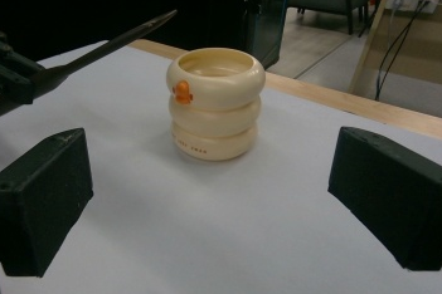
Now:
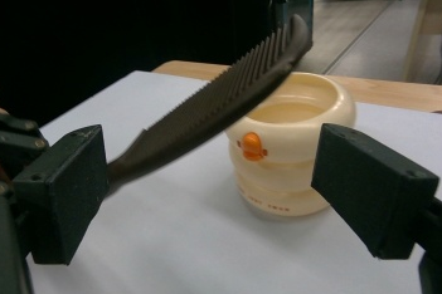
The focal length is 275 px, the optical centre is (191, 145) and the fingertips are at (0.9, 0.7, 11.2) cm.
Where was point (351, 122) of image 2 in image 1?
[258, 87]
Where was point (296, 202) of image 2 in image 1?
[213, 146]
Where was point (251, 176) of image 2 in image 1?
[180, 120]
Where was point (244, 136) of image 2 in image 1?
[178, 83]
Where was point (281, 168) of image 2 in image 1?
[203, 114]
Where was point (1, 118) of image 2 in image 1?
out of view
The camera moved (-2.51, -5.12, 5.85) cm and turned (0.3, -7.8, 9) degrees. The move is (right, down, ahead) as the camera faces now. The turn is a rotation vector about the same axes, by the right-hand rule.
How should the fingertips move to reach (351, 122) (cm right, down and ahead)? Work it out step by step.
In image 1: (258, 87)
Lens distortion: small
Corrected for the turn = (258, 87) rotated by (-0.3, 7.8, -9) degrees = (289, 73)
Parallax in x = 289 − 351 = -62 px
Pixels from centre = 289 − 191 = 98 px
Depth = (focal length × move right − pixels from centre × move ahead) / parallax = (275 × (-2.51) − 98 × 5.85) / (-62) = (-690.25 − 573.3) / (-62) = -1263.55 / (-62) = 20.4 cm
Right of the camera ≈ 12.1 cm
Down from the camera ≈ -1.7 cm
From the fingertips = (right, down, depth) − fingertips = (12.1, -1.7, 20.4) − (0.9, 0.7, 11.2) = (11.2, -2.4, 9.2) cm
Would closing now pinch that exact spot? no
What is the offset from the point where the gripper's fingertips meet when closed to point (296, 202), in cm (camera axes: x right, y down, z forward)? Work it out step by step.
In image 1: (213, 146)
Lens distortion: small
Corrected for the turn = (213, 146) rotated by (-0.3, 7.8, -9) degrees = (251, 141)
Parallax in y = 141 − 202 = -61 px
Pixels from centre = 141 − 145 = -4 px
Depth = (focal length × move down − pixels from centre × move ahead) / parallax = (275 × (-5.12) − (-4) × 5.85) / (-61) = (-1408 − (-23.4)) / (-61) = -1384.6 / (-61) = 22.7 cm
Right of the camera = (x − centre x) × depth / focal length = (296 − 191) × 22.7 / 275 = 8.7 cm
Down from the camera = (y − centre y) × depth / focal length = (202 − 145) × 22.7 / 275 = 4.7 cm
From the fingertips = (right, down, depth) − fingertips = (8.7, 4.7, 22.7) − (0.9, 0.7, 11.2) = (7.8, 4.0, 11.5) cm
Would closing now pinch that exact spot? no
